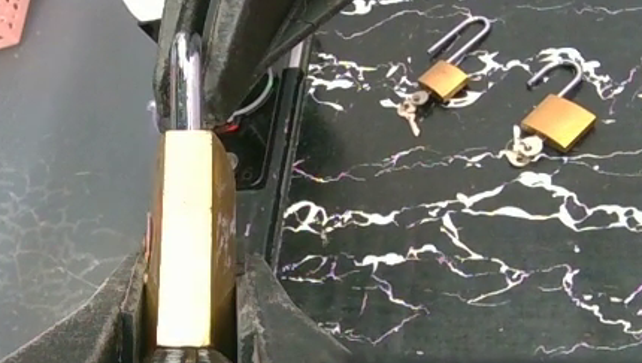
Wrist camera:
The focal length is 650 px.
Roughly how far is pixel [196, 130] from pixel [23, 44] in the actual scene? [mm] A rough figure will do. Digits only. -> 766
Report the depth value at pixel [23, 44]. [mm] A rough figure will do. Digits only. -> 786
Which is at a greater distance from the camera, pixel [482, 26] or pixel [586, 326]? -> pixel [482, 26]
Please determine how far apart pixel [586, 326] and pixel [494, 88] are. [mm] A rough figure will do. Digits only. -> 192
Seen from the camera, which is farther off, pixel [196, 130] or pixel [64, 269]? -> pixel [64, 269]
